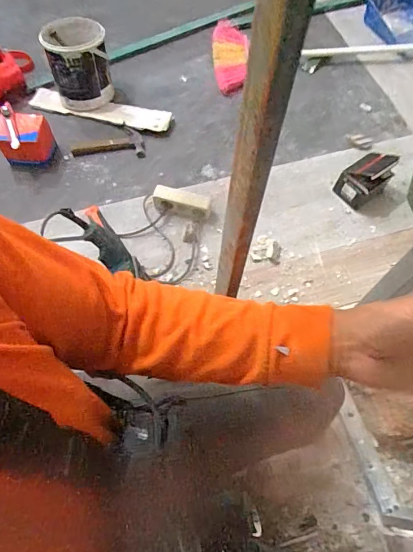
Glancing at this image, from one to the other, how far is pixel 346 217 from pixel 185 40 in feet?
2.839

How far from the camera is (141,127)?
1.210 meters

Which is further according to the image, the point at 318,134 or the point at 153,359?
the point at 318,134

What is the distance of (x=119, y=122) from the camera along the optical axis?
1.228m

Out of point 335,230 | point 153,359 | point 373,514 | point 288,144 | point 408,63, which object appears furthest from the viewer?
point 408,63

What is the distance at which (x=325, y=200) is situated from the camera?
1.134 m

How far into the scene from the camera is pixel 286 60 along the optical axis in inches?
8.28

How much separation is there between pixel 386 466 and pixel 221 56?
4.205 feet

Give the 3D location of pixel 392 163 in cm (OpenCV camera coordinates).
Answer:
(47.3, -28.6, 102.2)

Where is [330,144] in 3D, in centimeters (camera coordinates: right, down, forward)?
(38.4, -40.9, 124.1)

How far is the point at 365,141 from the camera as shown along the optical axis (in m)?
1.225

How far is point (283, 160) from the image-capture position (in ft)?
3.991

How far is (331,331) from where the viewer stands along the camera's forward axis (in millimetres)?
344

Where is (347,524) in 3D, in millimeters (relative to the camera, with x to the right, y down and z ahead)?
(268, 475, 776)

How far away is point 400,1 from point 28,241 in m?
1.793

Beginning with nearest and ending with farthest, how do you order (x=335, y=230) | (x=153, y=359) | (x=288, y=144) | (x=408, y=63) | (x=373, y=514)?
(x=153, y=359) → (x=373, y=514) → (x=335, y=230) → (x=288, y=144) → (x=408, y=63)

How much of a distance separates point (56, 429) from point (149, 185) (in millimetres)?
977

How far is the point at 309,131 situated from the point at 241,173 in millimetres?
1080

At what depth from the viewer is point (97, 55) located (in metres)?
1.124

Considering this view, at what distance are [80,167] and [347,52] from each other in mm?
993

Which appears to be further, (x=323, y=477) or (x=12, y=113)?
(x=12, y=113)

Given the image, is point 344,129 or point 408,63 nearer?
point 344,129

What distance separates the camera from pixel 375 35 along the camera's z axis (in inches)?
61.69
